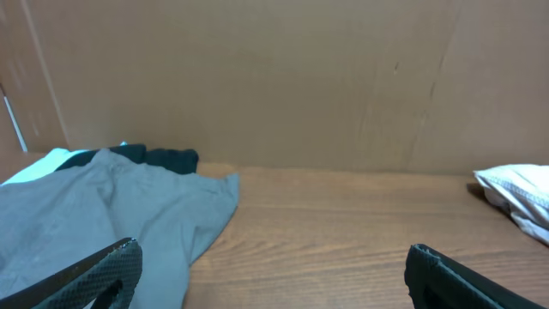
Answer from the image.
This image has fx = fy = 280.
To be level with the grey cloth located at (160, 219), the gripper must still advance 10.5 in.
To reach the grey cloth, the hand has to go left.
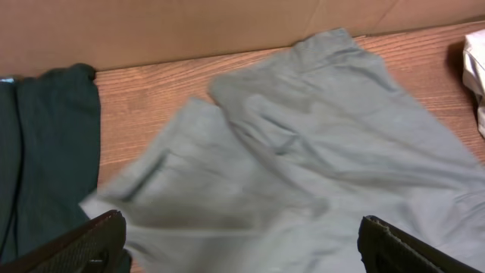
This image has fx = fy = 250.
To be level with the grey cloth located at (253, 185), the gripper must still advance 10.1 in.
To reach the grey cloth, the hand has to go right.
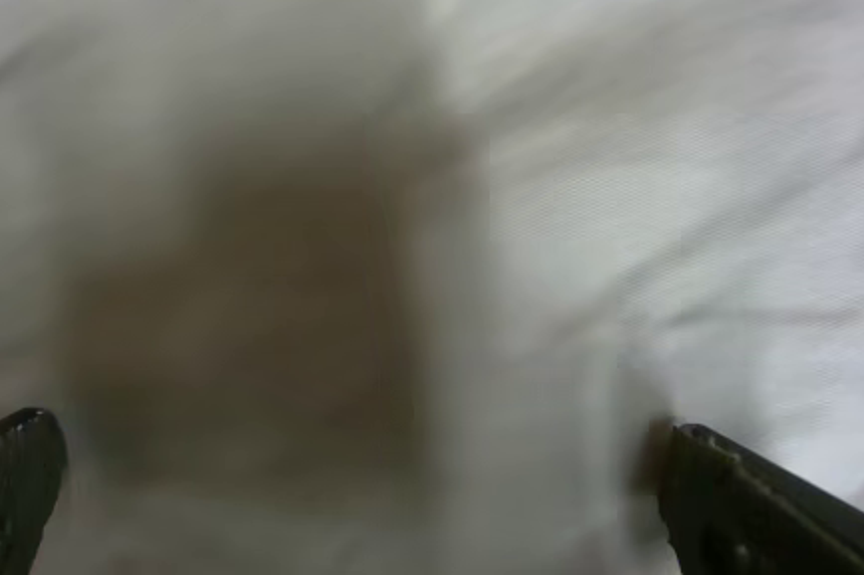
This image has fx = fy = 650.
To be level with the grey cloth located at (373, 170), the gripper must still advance 0.9 in.
